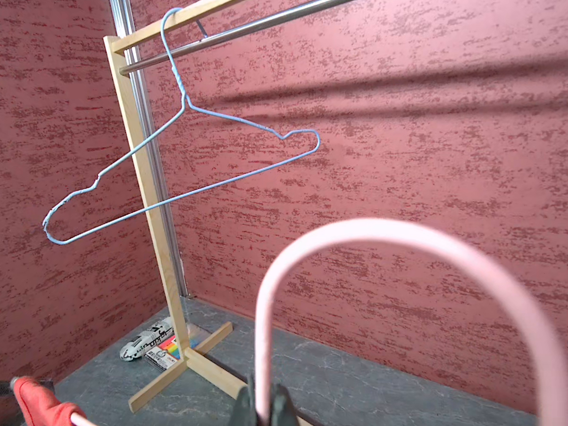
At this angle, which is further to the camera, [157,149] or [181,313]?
[157,149]

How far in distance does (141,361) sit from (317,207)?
51.6 cm

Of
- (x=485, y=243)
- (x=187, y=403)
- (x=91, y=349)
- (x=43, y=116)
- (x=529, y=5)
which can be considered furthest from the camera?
(x=91, y=349)

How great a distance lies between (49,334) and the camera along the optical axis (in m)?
0.670

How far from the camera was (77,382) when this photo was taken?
2.115 feet

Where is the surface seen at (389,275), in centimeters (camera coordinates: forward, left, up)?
(60.2, -19.2, -10.8)

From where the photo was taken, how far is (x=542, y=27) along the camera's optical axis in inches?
16.12

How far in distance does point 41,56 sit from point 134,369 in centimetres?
64.9

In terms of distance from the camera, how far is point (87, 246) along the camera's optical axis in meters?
0.732

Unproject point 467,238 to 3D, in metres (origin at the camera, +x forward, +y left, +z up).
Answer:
(0.516, -0.281, -0.038)

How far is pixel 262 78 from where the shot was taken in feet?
2.029

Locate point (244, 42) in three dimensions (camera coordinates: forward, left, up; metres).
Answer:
(0.616, 0.078, 0.304)

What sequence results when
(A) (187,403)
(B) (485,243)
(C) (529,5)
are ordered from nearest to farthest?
1. (C) (529,5)
2. (B) (485,243)
3. (A) (187,403)

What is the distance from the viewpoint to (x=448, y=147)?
0.493 metres

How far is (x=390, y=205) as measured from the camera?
562 millimetres

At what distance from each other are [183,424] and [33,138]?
1.989ft

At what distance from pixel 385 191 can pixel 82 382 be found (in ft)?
2.367

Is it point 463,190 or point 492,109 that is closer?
point 492,109

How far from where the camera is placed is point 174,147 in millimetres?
812

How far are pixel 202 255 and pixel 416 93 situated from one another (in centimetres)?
64.1

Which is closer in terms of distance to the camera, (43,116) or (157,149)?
(43,116)

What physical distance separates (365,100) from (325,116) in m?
0.072

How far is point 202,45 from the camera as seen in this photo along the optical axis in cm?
37.0
